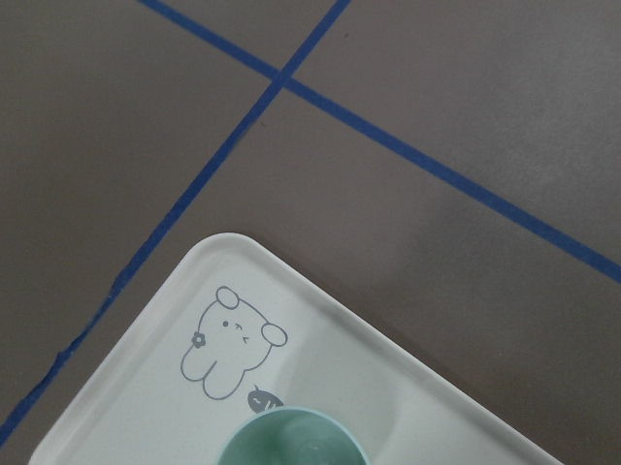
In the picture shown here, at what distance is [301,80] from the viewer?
0.344m

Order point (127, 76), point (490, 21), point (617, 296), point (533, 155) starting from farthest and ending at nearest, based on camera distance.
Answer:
point (127, 76), point (490, 21), point (533, 155), point (617, 296)

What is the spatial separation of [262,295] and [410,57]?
20.8 cm

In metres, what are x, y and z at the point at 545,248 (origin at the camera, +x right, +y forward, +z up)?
(0.152, 0.289, -0.011)

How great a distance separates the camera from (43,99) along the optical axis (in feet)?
1.219

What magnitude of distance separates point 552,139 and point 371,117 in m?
0.125

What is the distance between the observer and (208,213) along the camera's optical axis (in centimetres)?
32.6

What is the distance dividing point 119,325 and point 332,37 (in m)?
0.268

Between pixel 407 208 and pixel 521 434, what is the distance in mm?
153

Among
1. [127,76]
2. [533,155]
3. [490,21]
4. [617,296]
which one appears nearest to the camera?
[617,296]

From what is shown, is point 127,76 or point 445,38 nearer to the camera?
point 445,38

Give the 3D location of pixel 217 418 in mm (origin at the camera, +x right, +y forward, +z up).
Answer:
(-59, 285, -120)

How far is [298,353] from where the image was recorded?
0.289 meters

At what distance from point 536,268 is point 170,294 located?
0.243m

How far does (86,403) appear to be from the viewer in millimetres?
296

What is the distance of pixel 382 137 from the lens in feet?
1.060

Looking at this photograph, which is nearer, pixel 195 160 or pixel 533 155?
pixel 533 155

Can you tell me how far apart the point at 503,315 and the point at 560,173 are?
104 mm

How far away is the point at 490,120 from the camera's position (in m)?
0.316

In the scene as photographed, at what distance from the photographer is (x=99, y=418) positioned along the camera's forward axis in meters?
0.294

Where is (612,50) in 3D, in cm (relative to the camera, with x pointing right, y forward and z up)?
(21.6, 31.8, 12.9)

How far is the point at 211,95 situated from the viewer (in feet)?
1.153

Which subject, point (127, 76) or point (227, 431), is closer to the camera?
point (227, 431)
